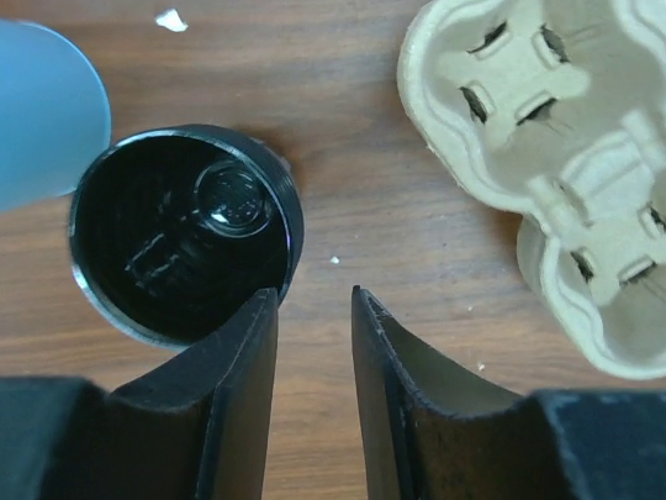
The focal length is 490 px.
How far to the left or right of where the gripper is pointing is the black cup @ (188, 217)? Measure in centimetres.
6.7 to the left
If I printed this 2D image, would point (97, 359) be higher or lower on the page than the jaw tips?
lower
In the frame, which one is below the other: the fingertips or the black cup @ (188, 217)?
the fingertips
